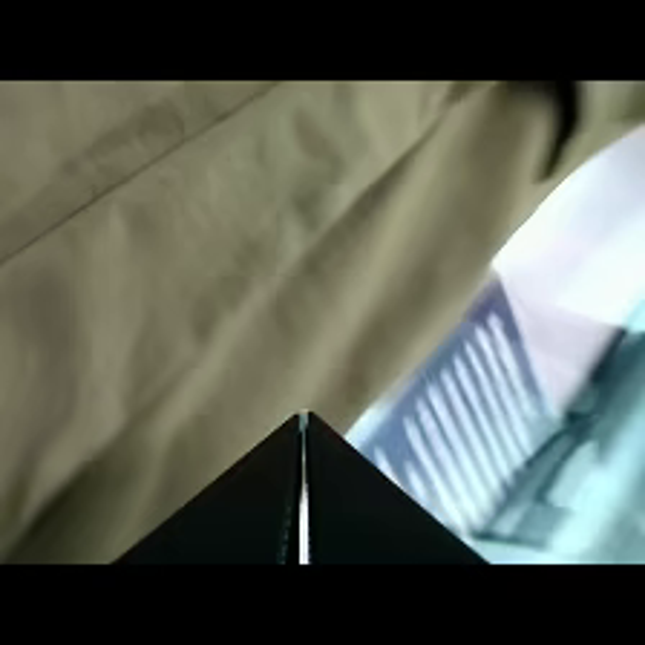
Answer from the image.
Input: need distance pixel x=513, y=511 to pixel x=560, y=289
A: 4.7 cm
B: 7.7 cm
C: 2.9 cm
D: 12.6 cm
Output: D: 12.6 cm
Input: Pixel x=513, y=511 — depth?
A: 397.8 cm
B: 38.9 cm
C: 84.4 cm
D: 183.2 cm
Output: B: 38.9 cm
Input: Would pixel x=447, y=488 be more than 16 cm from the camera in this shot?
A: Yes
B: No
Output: A: Yes
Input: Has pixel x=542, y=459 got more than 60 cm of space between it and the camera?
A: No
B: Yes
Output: A: No
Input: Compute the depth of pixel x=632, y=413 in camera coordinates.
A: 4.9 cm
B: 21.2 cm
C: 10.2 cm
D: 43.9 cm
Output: D: 43.9 cm
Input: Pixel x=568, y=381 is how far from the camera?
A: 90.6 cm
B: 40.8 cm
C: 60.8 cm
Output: B: 40.8 cm
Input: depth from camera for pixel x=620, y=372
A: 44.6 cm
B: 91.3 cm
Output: A: 44.6 cm
